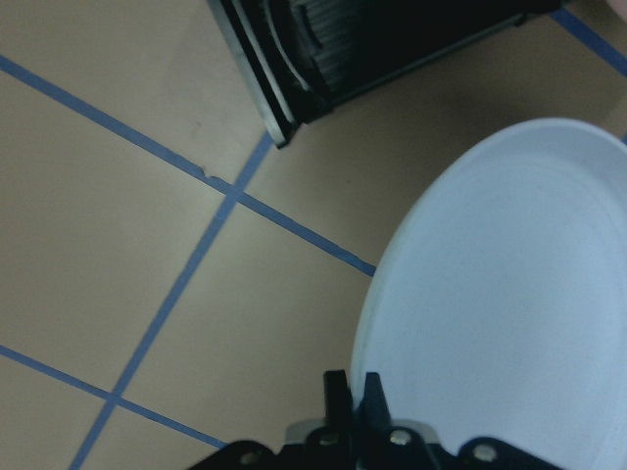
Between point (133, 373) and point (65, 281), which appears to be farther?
point (133, 373)

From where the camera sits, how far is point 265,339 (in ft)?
1.292

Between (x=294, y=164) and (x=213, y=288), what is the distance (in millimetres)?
124

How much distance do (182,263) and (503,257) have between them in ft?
0.851

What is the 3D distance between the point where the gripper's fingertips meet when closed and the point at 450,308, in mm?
55

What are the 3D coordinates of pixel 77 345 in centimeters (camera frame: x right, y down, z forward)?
(-20.8, 9.4, 39.5)

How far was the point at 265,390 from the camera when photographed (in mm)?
412

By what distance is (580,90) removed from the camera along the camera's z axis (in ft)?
1.063

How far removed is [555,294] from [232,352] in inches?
10.79

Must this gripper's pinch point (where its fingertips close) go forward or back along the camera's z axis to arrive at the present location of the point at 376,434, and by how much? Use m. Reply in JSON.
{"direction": "back", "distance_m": 0.043}

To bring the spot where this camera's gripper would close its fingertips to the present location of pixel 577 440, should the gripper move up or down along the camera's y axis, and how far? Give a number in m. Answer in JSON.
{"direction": "down", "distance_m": 0.044}

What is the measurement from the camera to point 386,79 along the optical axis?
29.6cm

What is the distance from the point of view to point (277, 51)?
292 millimetres

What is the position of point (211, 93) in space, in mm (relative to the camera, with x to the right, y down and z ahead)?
(-75, -103, 326)

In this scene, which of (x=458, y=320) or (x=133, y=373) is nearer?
(x=458, y=320)

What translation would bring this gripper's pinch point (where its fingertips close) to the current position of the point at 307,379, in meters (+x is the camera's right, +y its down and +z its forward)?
(-0.021, 0.071, 0.248)

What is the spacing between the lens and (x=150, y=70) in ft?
1.052

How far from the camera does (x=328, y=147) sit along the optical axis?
337 mm

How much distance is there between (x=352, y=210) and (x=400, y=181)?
0.139 ft

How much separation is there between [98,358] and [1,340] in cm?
8.4

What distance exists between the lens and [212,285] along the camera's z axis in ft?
1.234

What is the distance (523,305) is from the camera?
201 millimetres

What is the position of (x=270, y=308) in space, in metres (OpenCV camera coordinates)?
(-0.038, 0.061, 0.384)

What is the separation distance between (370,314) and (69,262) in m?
0.306

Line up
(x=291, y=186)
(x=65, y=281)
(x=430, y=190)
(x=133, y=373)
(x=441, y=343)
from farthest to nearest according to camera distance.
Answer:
(x=133, y=373) → (x=65, y=281) → (x=291, y=186) → (x=441, y=343) → (x=430, y=190)

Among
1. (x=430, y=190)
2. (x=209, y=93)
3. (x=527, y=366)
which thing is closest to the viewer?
(x=430, y=190)
